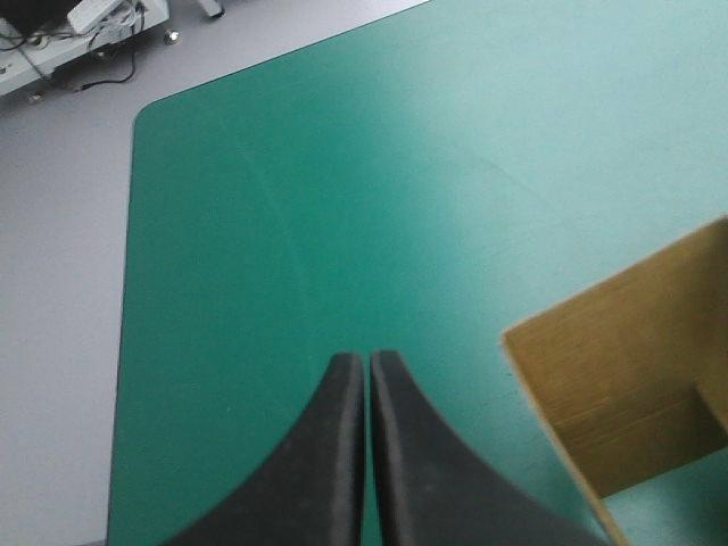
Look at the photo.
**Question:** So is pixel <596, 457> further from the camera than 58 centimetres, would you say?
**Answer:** nope

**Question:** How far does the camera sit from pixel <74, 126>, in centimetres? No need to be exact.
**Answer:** 222 centimetres

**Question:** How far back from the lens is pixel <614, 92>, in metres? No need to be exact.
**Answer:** 0.52 metres

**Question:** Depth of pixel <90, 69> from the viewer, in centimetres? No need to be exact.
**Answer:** 244 centimetres

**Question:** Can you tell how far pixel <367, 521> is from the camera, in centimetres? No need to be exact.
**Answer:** 42 centimetres

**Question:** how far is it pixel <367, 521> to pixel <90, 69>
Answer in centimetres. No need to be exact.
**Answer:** 252 centimetres

